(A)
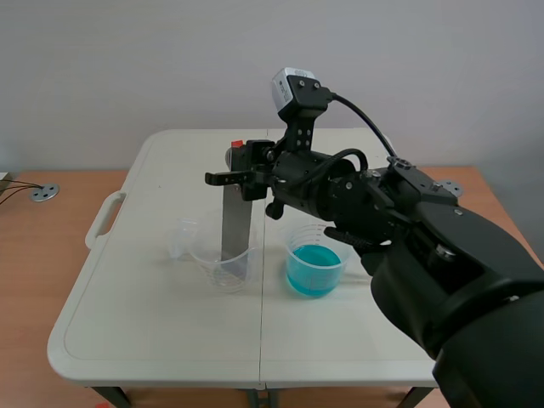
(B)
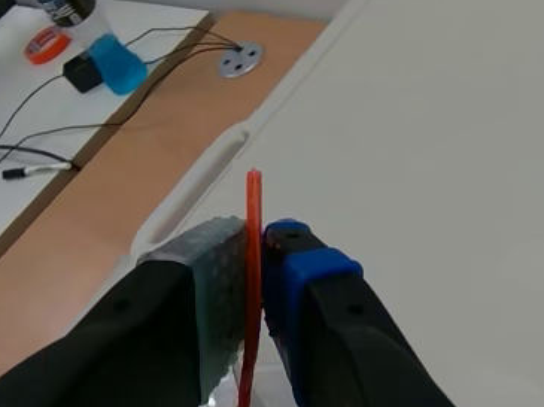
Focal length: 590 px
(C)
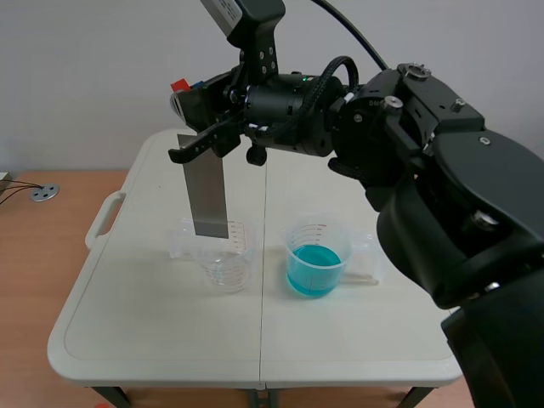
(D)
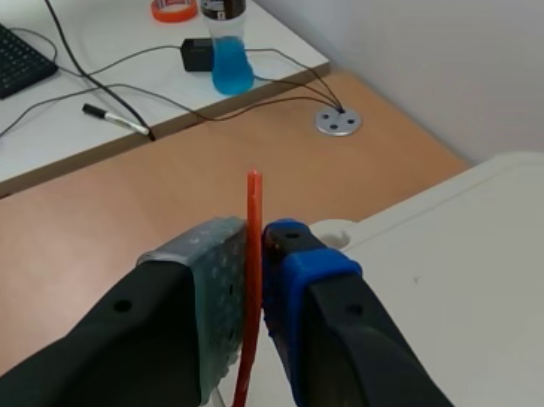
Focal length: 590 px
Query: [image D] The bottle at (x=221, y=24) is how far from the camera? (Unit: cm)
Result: Estimated at 90.5 centimeters.
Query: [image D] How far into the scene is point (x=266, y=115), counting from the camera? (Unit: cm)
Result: 93.7 centimeters.
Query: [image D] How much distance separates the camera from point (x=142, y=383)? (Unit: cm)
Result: 8.6 centimeters.
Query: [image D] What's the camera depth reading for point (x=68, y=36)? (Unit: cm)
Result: Somewhere near 113.4 centimeters.
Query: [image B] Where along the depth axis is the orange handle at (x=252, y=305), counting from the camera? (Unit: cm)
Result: 12.3 centimeters from the camera.
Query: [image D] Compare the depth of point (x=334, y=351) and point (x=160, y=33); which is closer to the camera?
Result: Closer: point (x=334, y=351)
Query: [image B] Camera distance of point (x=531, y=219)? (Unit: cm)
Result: Somewhere near 29.0 centimeters.
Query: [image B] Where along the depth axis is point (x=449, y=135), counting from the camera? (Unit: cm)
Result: It's about 34.5 centimeters away.
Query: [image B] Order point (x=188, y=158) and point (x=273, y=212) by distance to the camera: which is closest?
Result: Going with point (x=273, y=212).
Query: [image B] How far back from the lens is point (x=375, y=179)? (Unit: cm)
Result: Somewhere near 34.9 centimeters.
